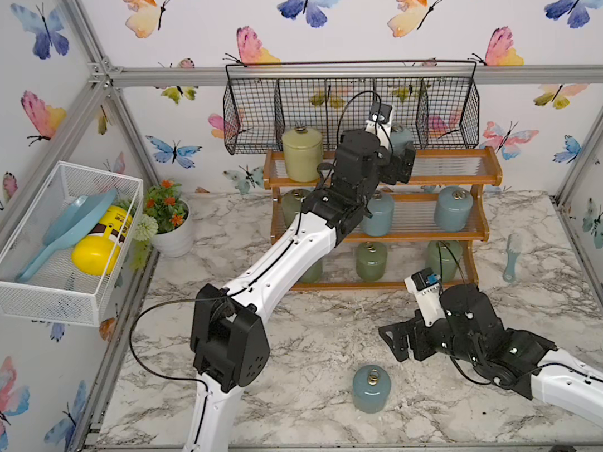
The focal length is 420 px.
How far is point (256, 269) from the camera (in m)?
0.561
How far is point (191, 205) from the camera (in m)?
1.227
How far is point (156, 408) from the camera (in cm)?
86.4
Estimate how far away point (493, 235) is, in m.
1.155
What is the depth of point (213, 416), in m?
0.588
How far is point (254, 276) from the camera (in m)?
0.553
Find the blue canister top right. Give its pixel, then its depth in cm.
(371, 386), 80.5 cm
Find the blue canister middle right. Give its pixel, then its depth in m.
(452, 207), 0.916 m
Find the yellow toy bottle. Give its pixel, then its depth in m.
(99, 251), 0.710 m
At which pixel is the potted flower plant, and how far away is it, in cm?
(165, 225), 103.3 cm
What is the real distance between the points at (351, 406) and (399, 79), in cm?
71.4
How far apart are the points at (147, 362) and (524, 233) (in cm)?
100.2
